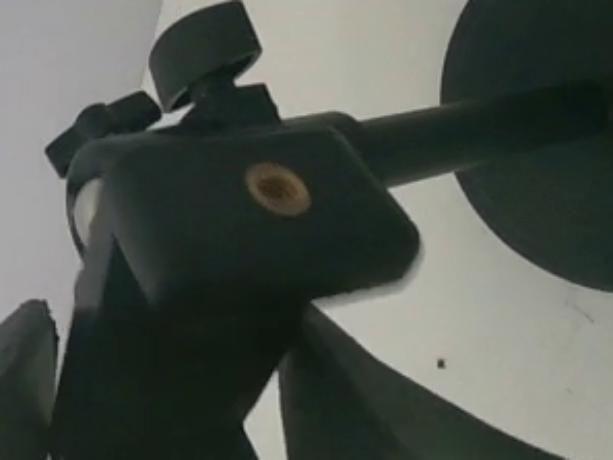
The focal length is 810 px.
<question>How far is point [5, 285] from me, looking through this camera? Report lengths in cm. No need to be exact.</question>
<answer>Depth: 50 cm.</answer>
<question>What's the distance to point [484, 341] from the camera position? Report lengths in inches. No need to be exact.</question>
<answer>It's about 12 in away.</answer>
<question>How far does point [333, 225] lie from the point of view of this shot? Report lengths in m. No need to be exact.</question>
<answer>It's roughly 0.11 m from the lens.</answer>
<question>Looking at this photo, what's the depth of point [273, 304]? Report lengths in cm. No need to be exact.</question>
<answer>The depth is 11 cm.</answer>
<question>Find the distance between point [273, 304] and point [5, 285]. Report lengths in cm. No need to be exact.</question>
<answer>They're about 43 cm apart.</answer>
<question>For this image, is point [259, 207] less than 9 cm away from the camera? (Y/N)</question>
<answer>N</answer>
